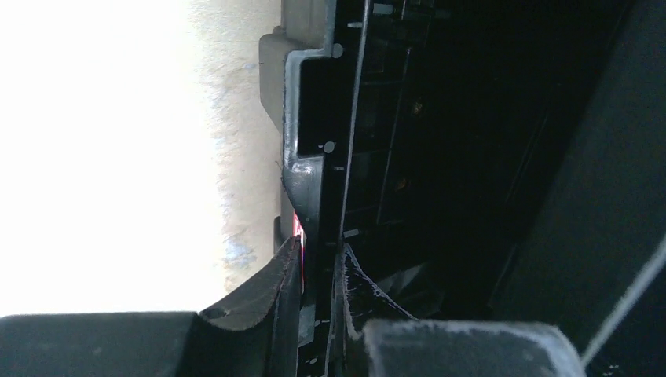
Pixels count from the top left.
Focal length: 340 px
quick check: the surface at 93,245 or the surface at 132,51 closer to cam? Answer: Looking at the surface at 93,245 and the surface at 132,51, the camera sits closer to the surface at 132,51.
For this image, determine the depth of the surface at 207,161. Measure in centimeters. Answer: The depth of the surface at 207,161 is 22 centimetres.
What's the distance to the surface at 47,124 from the camera position, in centimeters? Answer: Seen from the camera, the surface at 47,124 lies at a depth of 17 centimetres.
I need to know if the surface at 114,320 is closer than 2.1 centimetres to the camera. Reply YES or NO. Answer: NO
Could you estimate how far the surface at 266,309 is from the camera, in centimeters? Answer: The camera sees the surface at 266,309 at a depth of 8 centimetres.
What distance is there between the surface at 114,320 and the surface at 47,124, in centimeters? Answer: The Euclidean distance from the surface at 114,320 to the surface at 47,124 measures 20 centimetres.
What depth does the camera see the surface at 38,28 at, in centimeters? Answer: The surface at 38,28 sits 16 centimetres from the camera.
